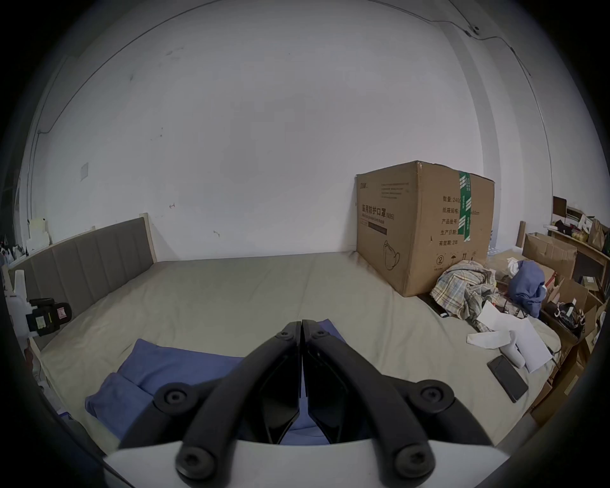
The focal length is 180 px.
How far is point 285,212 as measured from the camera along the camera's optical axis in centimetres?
108.0

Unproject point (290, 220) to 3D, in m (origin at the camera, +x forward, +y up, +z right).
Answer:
(1.093, 0.150, -0.090)

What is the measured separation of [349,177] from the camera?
3.422 ft

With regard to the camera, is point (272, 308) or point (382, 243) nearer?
point (272, 308)

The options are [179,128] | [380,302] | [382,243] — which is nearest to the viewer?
[380,302]

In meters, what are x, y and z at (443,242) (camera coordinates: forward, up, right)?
(0.545, 0.007, 0.516)

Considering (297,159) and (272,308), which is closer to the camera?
(272,308)

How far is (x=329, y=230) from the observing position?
1128 millimetres

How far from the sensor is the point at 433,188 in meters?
0.492

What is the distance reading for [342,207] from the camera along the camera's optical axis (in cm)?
109.5

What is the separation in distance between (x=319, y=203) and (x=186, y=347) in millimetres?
977

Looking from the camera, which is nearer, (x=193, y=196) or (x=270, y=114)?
(x=270, y=114)

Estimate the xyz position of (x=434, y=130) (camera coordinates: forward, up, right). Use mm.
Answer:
(933, 849, 959)

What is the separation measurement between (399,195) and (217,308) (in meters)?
0.790

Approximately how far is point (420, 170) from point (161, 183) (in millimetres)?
1477

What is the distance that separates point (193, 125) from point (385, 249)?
1375mm

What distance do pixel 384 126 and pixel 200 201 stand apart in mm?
1288

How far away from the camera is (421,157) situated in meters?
0.999

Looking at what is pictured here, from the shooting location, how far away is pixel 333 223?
3.670 ft

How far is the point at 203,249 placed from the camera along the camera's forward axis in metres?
1.108

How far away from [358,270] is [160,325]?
34.31 inches

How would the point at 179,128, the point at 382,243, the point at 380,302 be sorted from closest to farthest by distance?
the point at 380,302 → the point at 382,243 → the point at 179,128

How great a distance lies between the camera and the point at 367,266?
90.4 centimetres
